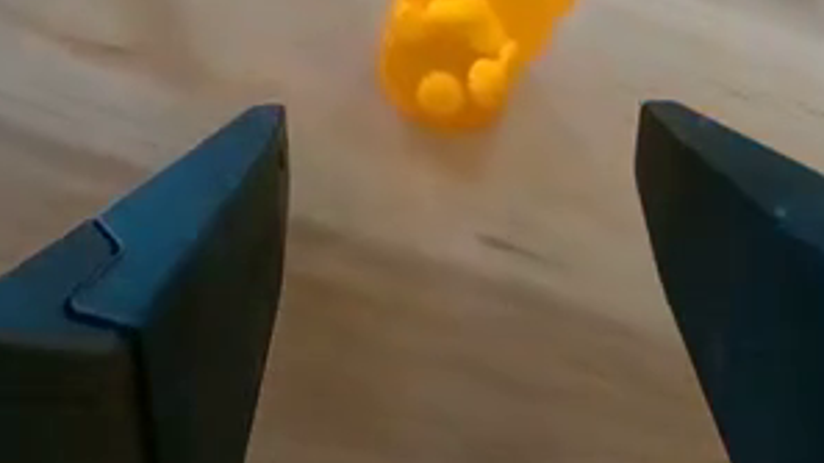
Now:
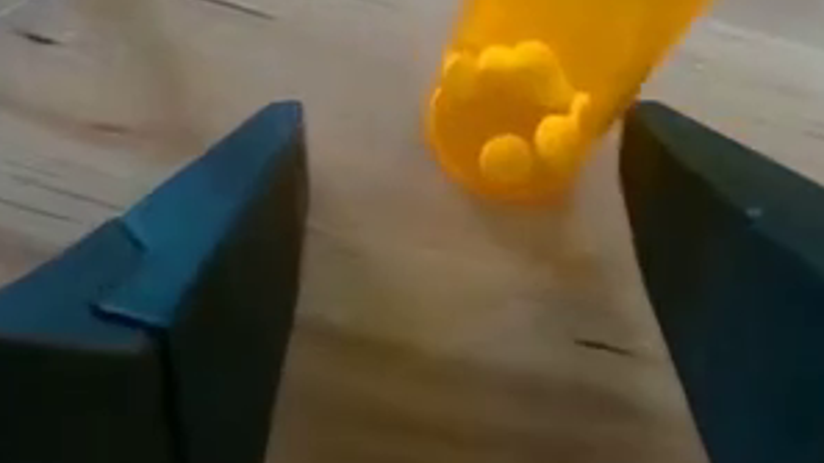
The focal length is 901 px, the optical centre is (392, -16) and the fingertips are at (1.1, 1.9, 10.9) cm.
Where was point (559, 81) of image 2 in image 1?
[493, 30]
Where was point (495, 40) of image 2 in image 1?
out of view
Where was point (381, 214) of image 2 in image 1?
[337, 133]
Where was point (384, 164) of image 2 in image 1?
[340, 90]
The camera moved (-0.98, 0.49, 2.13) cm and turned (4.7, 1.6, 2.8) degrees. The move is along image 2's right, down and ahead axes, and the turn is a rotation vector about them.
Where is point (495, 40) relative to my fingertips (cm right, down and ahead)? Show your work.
In image 1: out of view, so can't triangulate
Estimated depth ≈ 9.3 cm
Right of the camera = (x - centre x) · depth / focal length = (495 - 392) · 9.3 / 901 = 1.1 cm
Down from the camera = (y - centre y) · depth / focal length = (40 - (-16)) · 9.3 / 901 = 0.6 cm
Offset = (right, down, depth) - fingertips = (1.1, 0.6, 9.3) - (1.1, 1.9, 10.9) = (0.0, -1.3, -1.6) cm
Would closing now pinch that exact spot? maybe
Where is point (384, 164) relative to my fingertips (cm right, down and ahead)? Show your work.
In image 1: (340, 90)
Lens distortion: small
Without the rotation = (340, 90) rotated by (-4.7, -1.6, -2.8) degrees = (321, 169)
Disparity in x = 321 - 384 = -63 px
Pixels from centre = 321 - 392 = -71 px
Depth = (focal length · move right - pixels from centre · move ahead) / disparity = (901 · (-0.98) - (-71) · 2.13) / (-63) = (-882.98 - (-151.23)) / (-63) = -731.75 / (-63) = 11.6 cm
Right of the camera = (x - centre x) · depth / focal length = (384 - 392) · 11.6 / 901 = -0.1 cm
Down from the camera = (y - centre y) · depth / focal length = (164 - (-16)) · 11.6 / 901 = 2.3 cm
Offset = (right, down, depth) - fingertips = (-0.1, 2.3, 11.6) - (1.1, 1.9, 10.9) = (-1.2, 0.4, 0.7) cm
Would closing now pinch that exact spot? yes
